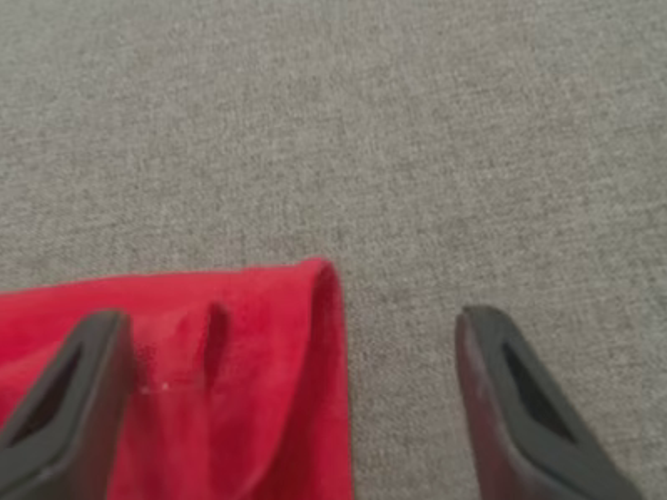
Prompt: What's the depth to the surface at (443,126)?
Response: It's about 0.187 m away.

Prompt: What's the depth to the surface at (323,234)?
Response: It's about 0.173 m away.

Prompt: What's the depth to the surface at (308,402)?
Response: It's about 0.147 m away.

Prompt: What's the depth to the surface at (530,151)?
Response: It's about 0.177 m away.

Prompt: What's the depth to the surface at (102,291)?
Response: It's about 0.171 m away.

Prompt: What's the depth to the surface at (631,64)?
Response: It's about 0.189 m away.

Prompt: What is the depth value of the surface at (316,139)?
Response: Somewhere near 0.192 m.

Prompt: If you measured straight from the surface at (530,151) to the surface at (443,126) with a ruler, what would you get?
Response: Roughly 0.021 m.

